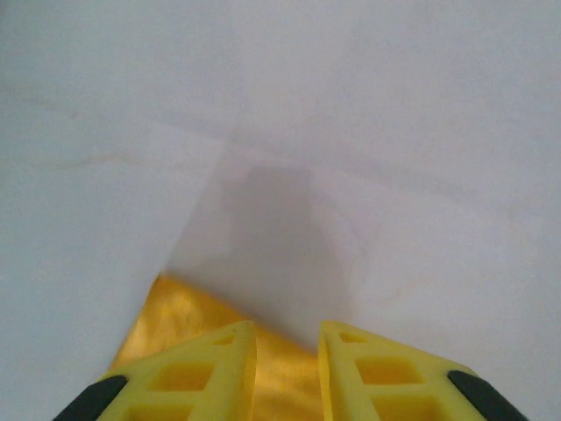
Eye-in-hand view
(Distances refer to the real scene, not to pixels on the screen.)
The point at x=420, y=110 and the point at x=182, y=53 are 8 cm apart.
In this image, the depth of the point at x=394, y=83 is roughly 11 cm.
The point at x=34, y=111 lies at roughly 11 cm from the camera.
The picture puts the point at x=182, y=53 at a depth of 11 cm.
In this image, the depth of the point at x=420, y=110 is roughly 11 cm.
